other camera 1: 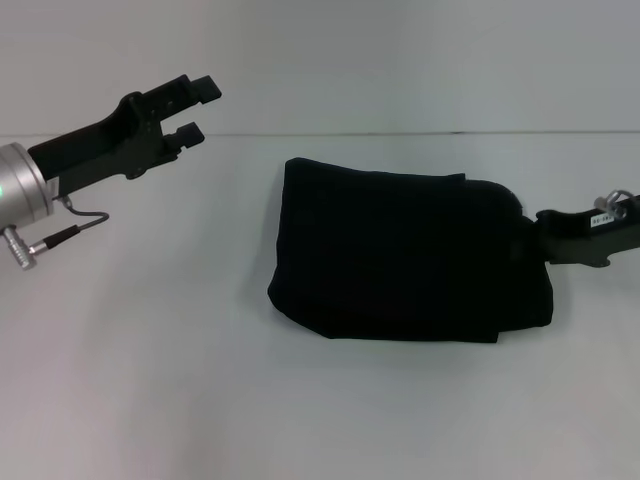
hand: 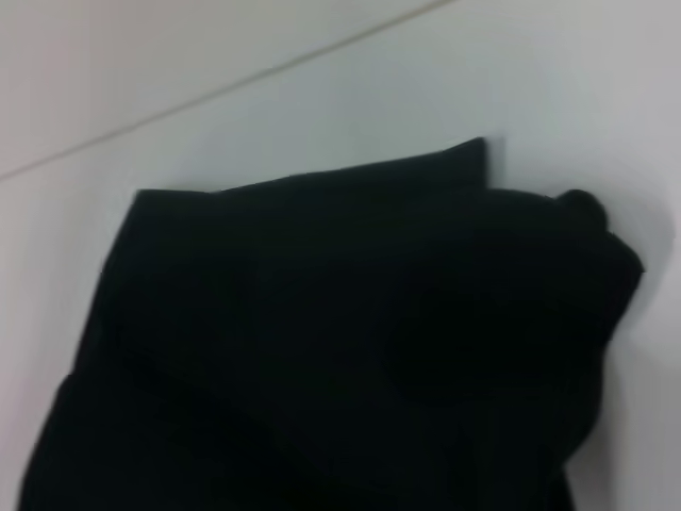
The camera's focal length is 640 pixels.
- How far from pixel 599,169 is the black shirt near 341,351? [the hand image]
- 12.3 centimeters.
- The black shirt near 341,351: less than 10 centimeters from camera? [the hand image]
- No.
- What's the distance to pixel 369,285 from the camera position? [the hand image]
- 26.4 centimeters.
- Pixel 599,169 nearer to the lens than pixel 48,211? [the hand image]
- Yes.
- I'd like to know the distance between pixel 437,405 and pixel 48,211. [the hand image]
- 33.3 centimeters.
